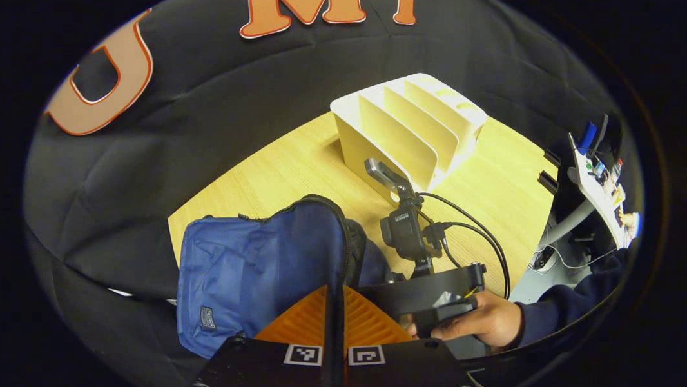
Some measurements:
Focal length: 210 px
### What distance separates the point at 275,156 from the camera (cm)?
about 58.2 cm

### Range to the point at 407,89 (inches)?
about 18.4 in

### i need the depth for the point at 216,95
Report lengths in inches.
about 14.1 in

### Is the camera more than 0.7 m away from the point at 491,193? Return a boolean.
false

